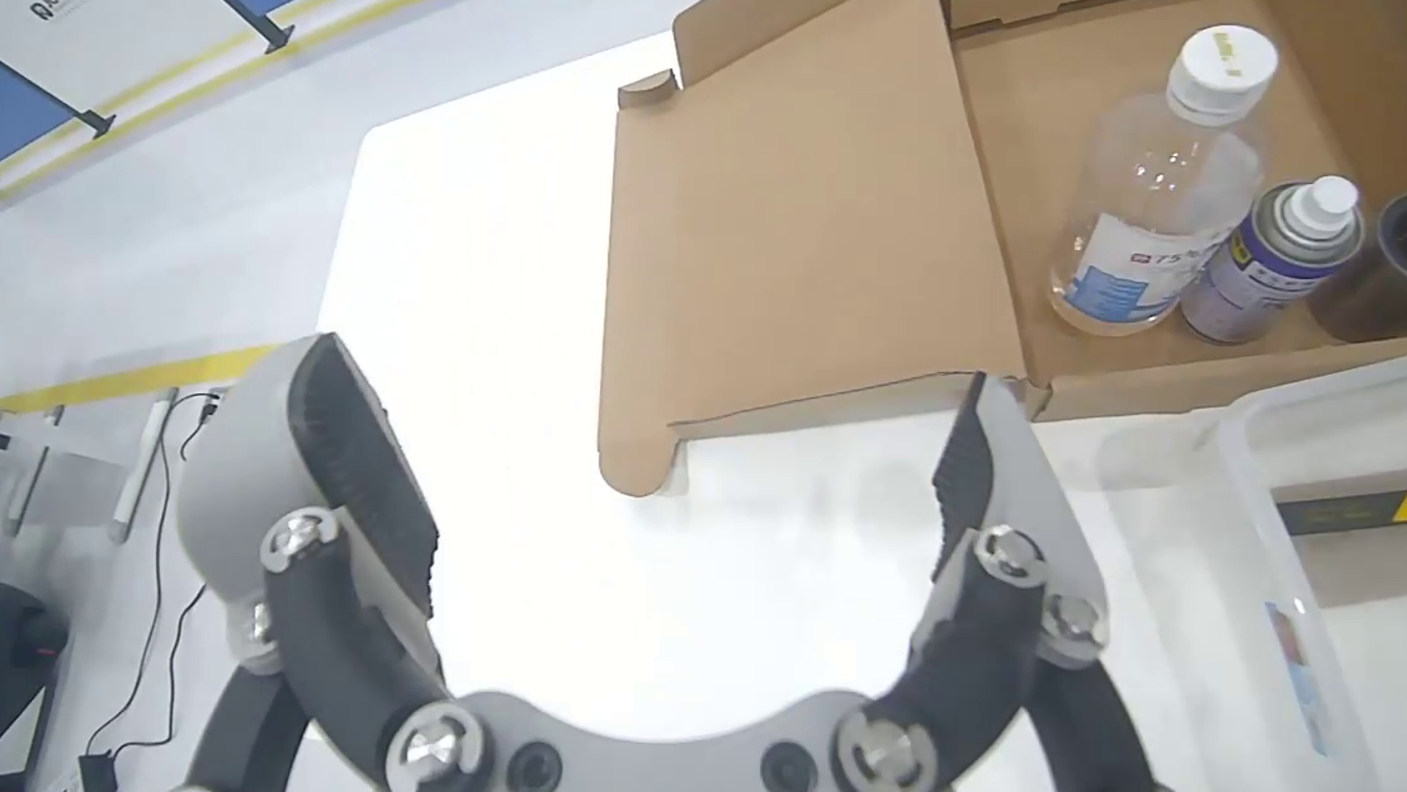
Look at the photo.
depth at the spray can at pixel (x=1302, y=230) ... 235 mm
width of the bottle at pixel (x=1177, y=164) ... 62 mm
the bottle at pixel (x=1177, y=164) ↔ the spray can at pixel (x=1302, y=230) distance ... 72 mm
measured depth of the bottle at pixel (x=1177, y=164) ... 224 mm
